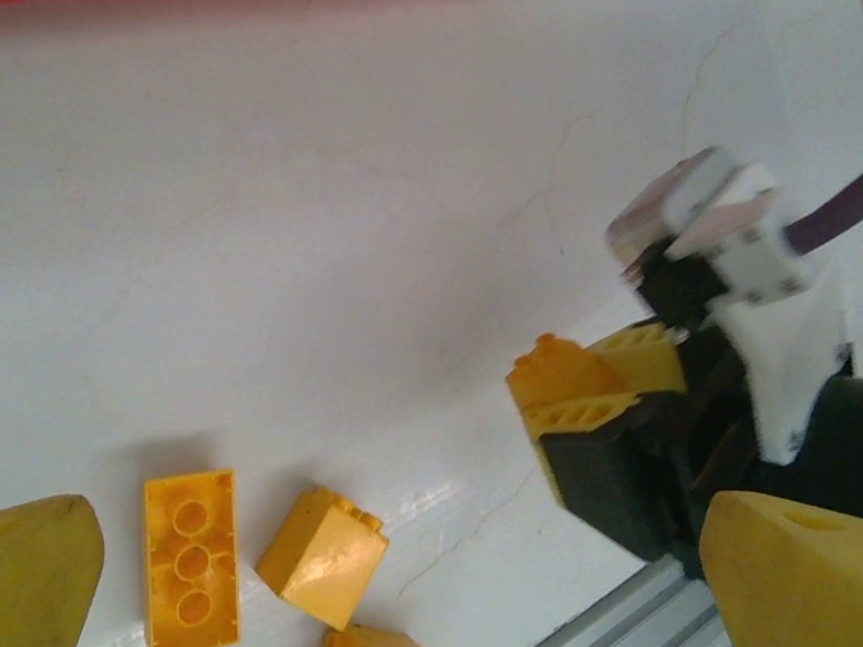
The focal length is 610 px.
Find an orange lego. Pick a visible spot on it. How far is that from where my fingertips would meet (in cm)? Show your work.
Where the fingertips would meet: pixel (400, 525), depth ≈ 9.4 cm
Orange lego: pixel (193, 600), depth ≈ 21.4 cm
Ahead = object depth − fingertip depth = 21.4 − 9.4 = 12.0 cm
Right of the fingertips ≈ -7.2 cm
Down from the fingertips ≈ 7.2 cm
Total distance = √(ahead² + right² + down²) = √(12.0² + (-7.2)² + 7.2²) = 15.7 cm
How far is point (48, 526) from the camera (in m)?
0.082
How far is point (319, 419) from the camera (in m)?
0.266
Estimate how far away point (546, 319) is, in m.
0.333
